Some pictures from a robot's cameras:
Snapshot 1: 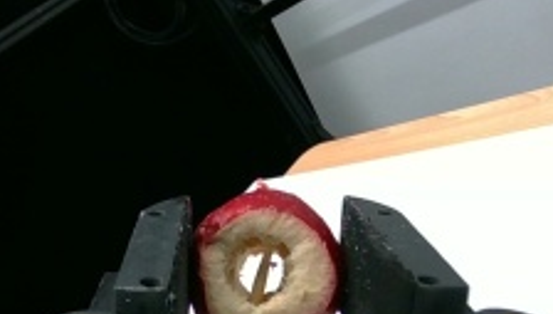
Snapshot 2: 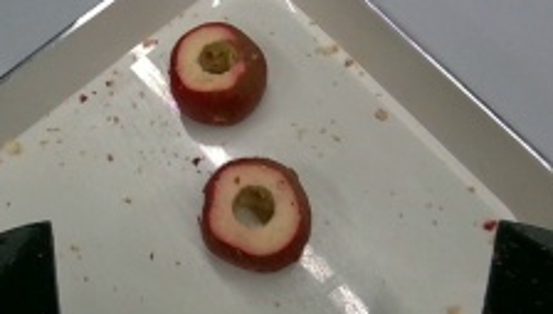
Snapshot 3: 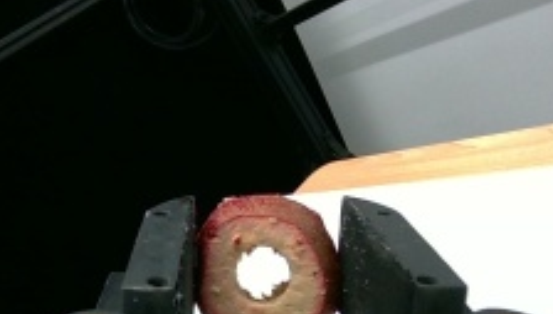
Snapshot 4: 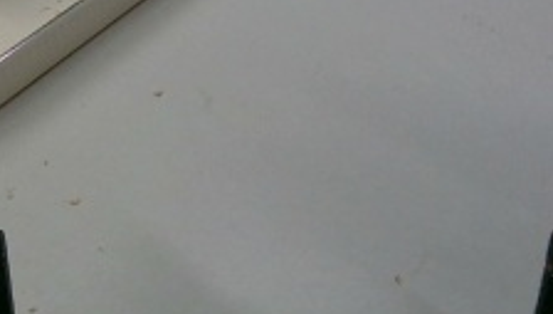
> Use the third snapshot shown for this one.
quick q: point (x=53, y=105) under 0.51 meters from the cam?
no
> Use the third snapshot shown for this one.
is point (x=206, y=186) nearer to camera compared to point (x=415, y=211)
no
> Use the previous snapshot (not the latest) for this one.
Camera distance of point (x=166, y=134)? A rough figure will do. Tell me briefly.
Its depth is about 1.4 meters.
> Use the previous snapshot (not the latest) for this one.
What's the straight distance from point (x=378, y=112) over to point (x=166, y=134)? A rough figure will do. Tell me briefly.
roughly 0.8 meters
